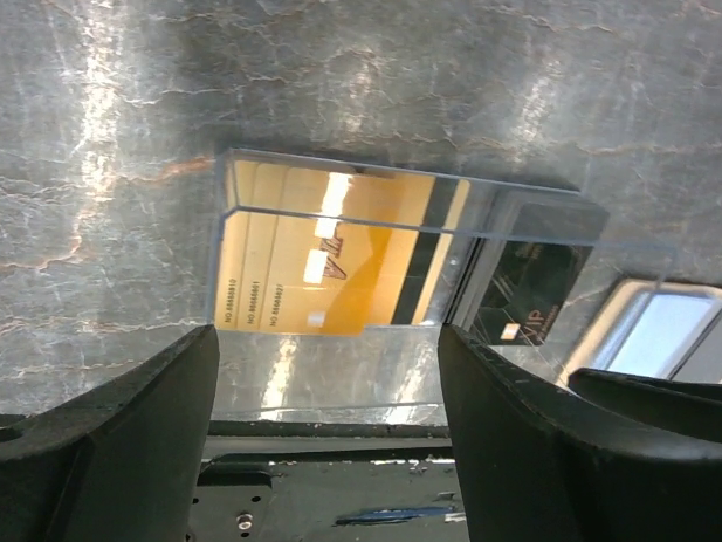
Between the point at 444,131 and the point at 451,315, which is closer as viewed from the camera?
the point at 444,131

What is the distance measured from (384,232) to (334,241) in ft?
0.081

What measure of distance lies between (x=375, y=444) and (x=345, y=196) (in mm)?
197

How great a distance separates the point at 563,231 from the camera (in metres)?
0.285

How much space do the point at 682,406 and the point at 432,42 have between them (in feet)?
0.555

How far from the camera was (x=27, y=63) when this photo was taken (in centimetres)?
17.6

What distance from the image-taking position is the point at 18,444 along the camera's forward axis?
0.213ft

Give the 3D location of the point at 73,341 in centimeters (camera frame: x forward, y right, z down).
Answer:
(24.2, -14.2, 3.5)

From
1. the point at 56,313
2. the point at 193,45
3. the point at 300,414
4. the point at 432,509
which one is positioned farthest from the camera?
the point at 432,509

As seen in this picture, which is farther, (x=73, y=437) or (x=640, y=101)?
(x=640, y=101)

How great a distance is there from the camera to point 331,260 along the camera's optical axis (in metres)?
0.238

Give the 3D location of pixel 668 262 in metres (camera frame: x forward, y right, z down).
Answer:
(0.323, 0.191, -0.005)

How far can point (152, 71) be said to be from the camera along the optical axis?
0.189 m

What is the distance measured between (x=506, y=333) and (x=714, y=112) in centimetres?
15.6

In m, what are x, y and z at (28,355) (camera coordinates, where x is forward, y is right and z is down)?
(0.239, -0.164, 0.042)

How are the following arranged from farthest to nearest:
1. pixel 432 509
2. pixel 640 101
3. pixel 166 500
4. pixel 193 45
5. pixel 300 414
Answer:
1. pixel 432 509
2. pixel 300 414
3. pixel 640 101
4. pixel 193 45
5. pixel 166 500

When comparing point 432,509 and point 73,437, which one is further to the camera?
point 432,509

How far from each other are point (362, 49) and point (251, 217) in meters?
0.082

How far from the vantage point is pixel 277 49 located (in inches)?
7.75

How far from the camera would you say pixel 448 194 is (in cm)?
24.9

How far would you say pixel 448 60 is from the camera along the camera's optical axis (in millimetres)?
217

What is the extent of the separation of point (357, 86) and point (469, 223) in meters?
0.093

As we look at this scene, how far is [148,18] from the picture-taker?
0.588 feet
